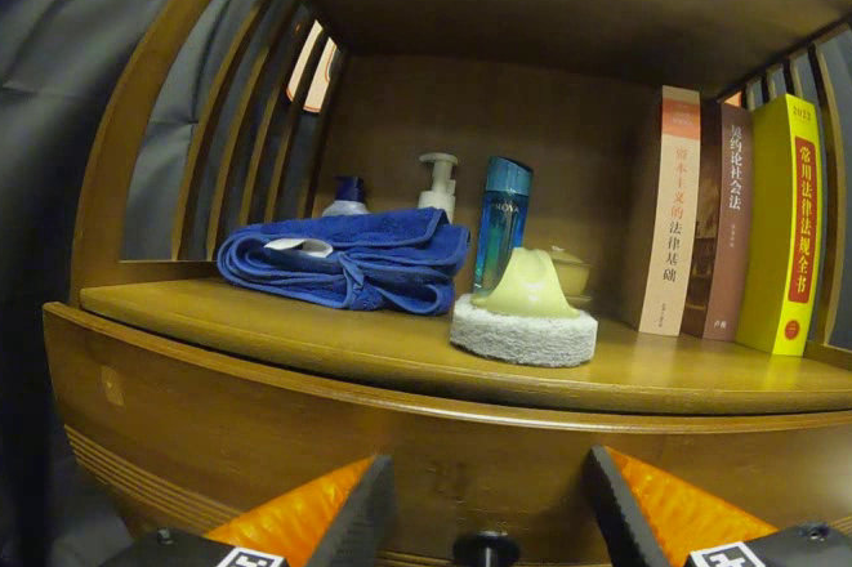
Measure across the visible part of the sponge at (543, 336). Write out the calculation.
Real size ≈ 7.7 cm
Edges: (451, 322), (595, 344)
Apparent size = √((595 - 451)² + (344 - 322)²) = 146 px
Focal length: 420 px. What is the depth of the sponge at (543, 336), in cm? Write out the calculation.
Depth = focal length · real size / apparent size = 420 · 7.7 / 146 = 22.2 cm
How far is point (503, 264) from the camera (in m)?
0.507
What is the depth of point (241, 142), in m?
0.351
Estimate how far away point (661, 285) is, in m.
0.380
